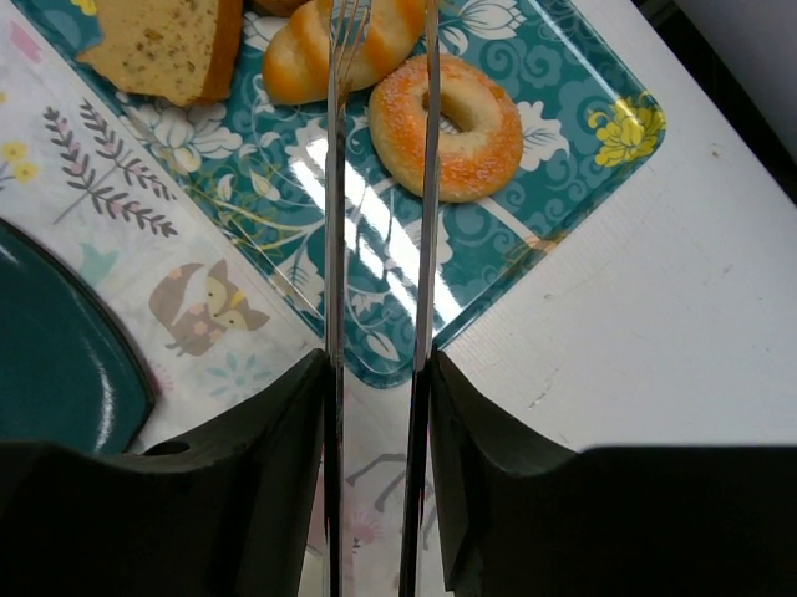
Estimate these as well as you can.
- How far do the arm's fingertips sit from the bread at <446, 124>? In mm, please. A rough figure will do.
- 199 millimeters
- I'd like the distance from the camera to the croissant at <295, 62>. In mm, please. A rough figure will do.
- 279 millimeters
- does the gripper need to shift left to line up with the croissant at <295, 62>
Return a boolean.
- true
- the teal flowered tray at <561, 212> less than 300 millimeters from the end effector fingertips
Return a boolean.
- true
